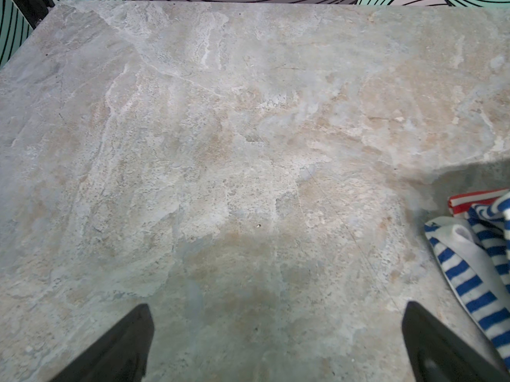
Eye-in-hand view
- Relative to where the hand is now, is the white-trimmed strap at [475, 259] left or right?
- To bring the tool in line with the white-trimmed strap at [475, 259], nudge it right.
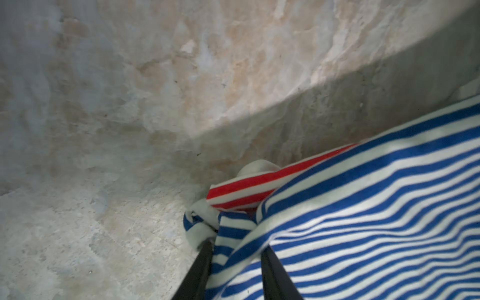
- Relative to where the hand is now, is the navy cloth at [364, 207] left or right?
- To bring the tool in line with the navy cloth at [364, 207], nudge it right.
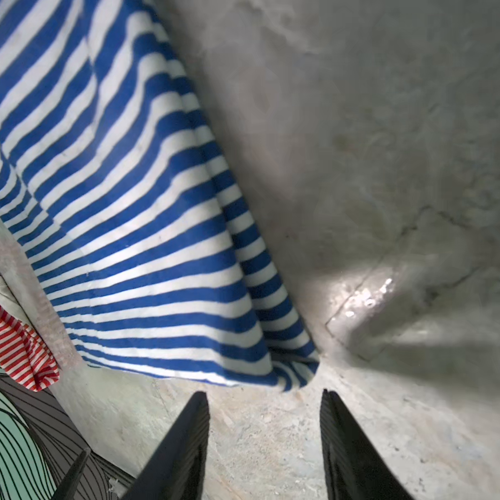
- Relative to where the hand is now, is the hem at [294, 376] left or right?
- To bring the tool in line with the hem at [294, 376], nudge it right.
